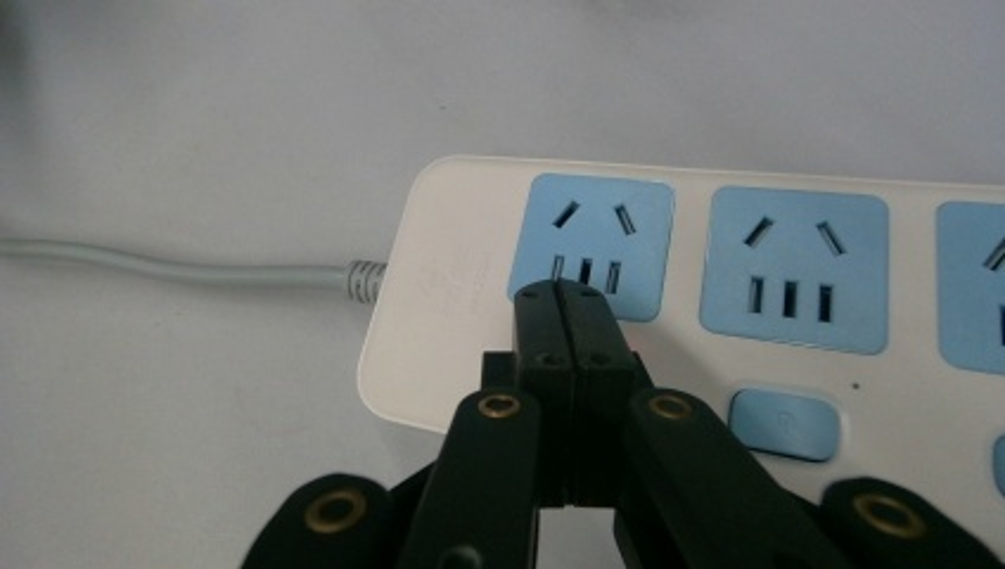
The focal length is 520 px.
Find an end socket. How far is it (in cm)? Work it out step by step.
Pixel: (589, 243)
Opposite edges: (522, 231), (667, 255)
Size in the image = √((667 − 522)² + (255 − 231)²) = 147 px
True size ≈ 3.3 cm
Distance from the camera = focal length × true size / size in the image = 520 × 3.3 / 147 = 11.7 cm
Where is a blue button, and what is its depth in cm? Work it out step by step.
Pixel: (785, 425)
Opposite edges: (779, 453), (789, 395)
Size in the image = √((789 − 779)² + (453 − 395)²) = 59 px
True size ≈ 1.1 cm
Distance from the camera = focal length × true size / size in the image = 520 × 1.1 / 59 = 9.7 cm
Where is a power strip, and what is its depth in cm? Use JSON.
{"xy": [458, 273], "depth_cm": 12.3}
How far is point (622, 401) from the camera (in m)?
0.074
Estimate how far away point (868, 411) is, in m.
0.094
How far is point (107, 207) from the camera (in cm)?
20.6
